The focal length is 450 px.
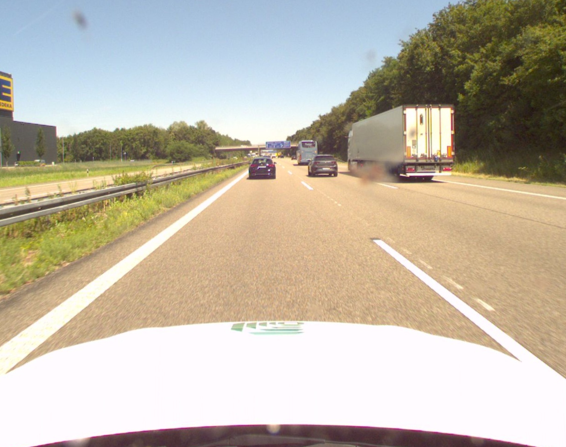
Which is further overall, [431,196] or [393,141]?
[393,141]

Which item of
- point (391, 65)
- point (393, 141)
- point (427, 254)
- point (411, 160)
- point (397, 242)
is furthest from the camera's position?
point (391, 65)

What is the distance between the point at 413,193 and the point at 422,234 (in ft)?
29.3

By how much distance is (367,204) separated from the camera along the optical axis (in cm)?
1371

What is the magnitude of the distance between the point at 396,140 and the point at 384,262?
61.9 feet

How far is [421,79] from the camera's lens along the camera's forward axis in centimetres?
4565

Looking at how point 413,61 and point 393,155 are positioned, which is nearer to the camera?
point 393,155

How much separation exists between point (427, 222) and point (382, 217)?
1165 mm

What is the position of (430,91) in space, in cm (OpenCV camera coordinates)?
(1574, -1376, 4689)

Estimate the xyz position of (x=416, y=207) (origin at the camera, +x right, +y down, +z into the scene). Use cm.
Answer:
(377, -46, 1295)

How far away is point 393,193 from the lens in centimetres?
1750

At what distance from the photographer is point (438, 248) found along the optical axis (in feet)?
24.2

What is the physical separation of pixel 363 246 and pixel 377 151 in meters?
21.8

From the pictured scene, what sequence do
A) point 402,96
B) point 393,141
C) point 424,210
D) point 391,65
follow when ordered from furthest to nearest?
point 391,65, point 402,96, point 393,141, point 424,210

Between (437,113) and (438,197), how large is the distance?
302 inches

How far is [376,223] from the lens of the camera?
392 inches

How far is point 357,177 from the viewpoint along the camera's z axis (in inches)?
1168

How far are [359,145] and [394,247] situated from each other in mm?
27476

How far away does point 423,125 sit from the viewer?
21.9 meters

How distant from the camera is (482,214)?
37.1 feet

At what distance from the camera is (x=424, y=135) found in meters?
21.9

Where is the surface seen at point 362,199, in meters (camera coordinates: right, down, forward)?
(2.72, -0.82, 15.50)

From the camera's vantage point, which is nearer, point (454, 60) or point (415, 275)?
point (415, 275)
